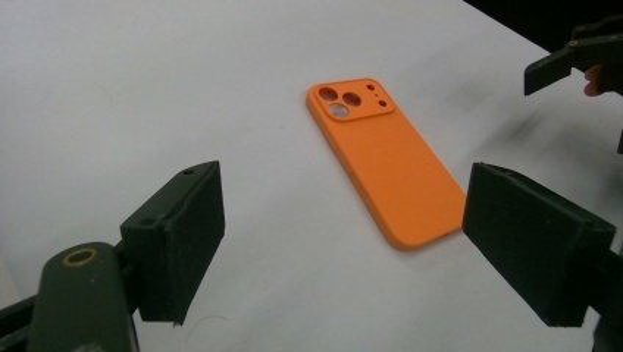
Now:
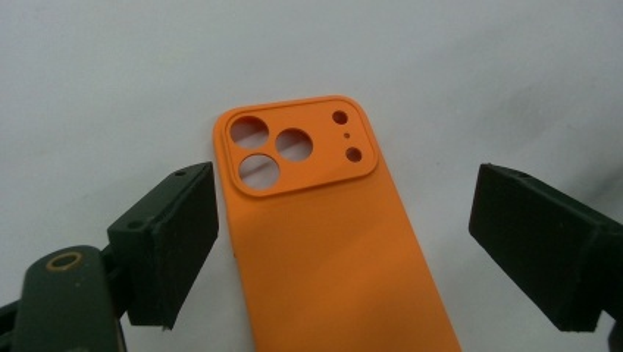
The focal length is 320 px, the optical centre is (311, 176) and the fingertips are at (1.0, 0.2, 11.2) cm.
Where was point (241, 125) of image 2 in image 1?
[323, 91]
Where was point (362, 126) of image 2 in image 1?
[382, 91]
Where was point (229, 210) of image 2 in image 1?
[329, 129]
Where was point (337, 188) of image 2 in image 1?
[378, 118]
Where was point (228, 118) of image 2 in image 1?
[315, 87]
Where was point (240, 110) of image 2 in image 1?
[320, 84]
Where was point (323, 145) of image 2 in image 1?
[366, 100]
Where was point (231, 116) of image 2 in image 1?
[317, 87]
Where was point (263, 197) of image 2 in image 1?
[344, 121]
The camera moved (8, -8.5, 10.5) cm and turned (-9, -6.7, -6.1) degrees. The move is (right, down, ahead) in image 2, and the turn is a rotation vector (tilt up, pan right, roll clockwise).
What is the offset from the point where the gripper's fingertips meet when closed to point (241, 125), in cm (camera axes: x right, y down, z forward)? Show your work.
Match in image 1: (323, 91)
Lens distortion: small
Corrected for the turn = (323, 91) rotated by (9, 6.7, 6.1) degrees = (375, 37)
Shift in x = 375 - 241 = 134 px
Pixels from centre = 375 - 311 = 64 px
Depth = (focal length * move right - pixels from centre * move ahead) / shift = (320 * 8 - 64 * 10.5) / 134 = (2560 - 672) / 134 = 1888 / 134 = 14.1 cm
Right of the camera = (x - centre x) * depth / focal length = (241 - 311) * 14.1 / 320 = -3.1 cm
Down from the camera = (y - centre y) * depth / focal length = (125 - 176) * 14.1 / 320 = -2.2 cm
From the fingertips = (right, down, depth) - fingertips = (-3.1, -2.2, 14.1) - (1.0, 0.2, 11.2) = (-4.1, -2.4, 2.9) cm
Between the fingers? no
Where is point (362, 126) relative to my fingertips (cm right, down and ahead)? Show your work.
Match in image 1: (382, 91)
Lens distortion: small
Corrected for the turn = (382, 91) rotated by (9, 6.7, 6.1) degrees = (440, 41)
Shift in y = 41 - 126 = -85 px
Pixels from centre = 41 - 176 = -135 px
Depth = (focal length * move down - pixels from centre * move ahead) / shift = (320 * (-8.5) - (-135) * 10.5) / (-85) = (-2720 - (-1417.5)) / (-85) = -1302.5 / (-85) = 15.3 cm
Right of the camera = (x - centre x) * depth / focal length = (362 - 311) * 15.3 / 320 = 2.4 cm
Down from the camera = (y - centre y) * depth / focal length = (126 - 176) * 15.3 / 320 = -2.4 cm
From the fingertips = (right, down, depth) - fingertips = (2.4, -2.4, 15.3) - (1.0, 0.2, 11.2) = (1.4, -2.6, 4.1) cm
Between the fingers? no
